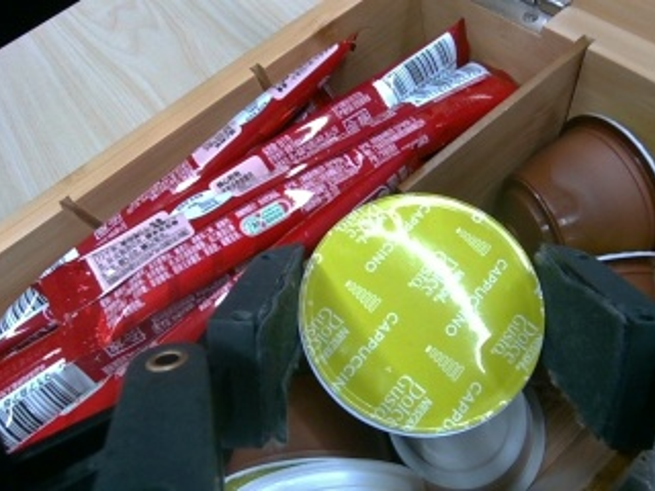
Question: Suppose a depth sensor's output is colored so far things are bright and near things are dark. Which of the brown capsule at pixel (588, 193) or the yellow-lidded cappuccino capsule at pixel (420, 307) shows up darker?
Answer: The yellow-lidded cappuccino capsule

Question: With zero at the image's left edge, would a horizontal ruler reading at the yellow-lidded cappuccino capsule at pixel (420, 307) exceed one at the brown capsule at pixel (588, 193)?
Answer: No

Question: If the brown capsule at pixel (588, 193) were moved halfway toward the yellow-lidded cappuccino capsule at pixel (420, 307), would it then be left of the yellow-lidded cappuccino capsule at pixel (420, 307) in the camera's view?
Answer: No

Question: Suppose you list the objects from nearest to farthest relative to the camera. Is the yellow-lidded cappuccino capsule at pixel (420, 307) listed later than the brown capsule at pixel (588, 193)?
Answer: No

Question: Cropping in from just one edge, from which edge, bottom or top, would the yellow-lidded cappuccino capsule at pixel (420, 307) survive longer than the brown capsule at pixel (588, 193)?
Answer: Top

